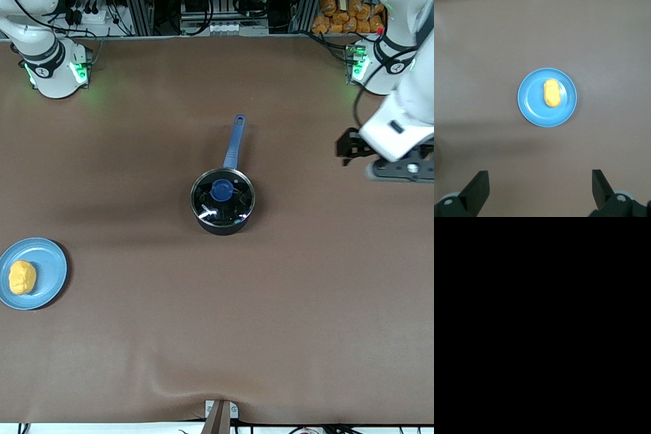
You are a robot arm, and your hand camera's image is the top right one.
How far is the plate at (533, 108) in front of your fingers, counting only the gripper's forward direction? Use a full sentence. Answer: Moving straight along its axis, the tool tip reaches the level of the plate at (533, 108) after 44.3 centimetres.
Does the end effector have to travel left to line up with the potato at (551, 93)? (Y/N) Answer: N
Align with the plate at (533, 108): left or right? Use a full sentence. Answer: To center on the plate at (533, 108), the arm must translate left.
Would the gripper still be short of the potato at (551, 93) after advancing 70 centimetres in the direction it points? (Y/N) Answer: N
